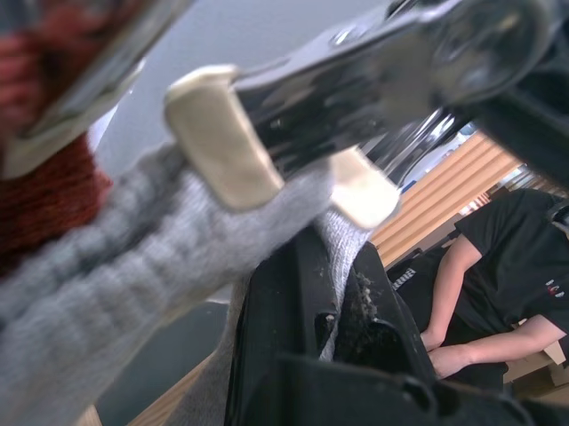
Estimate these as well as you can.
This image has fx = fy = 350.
[request] Using depth, how far is pixel (41, 390) from the metal clip at (356, 80)? (in cm) A rough figure will do. Write numbers in words.
[reply] Eight centimetres
[request] For this image, determine the depth of the metal clip at (356, 80). (in cm) A rough figure will do. Write numbers in words.
[reply] Six centimetres
[request] Please tell me the depth of pixel (115, 209) as seen from the camera. (in cm) A rough figure will do. Write numbers in words.
[reply] Six centimetres
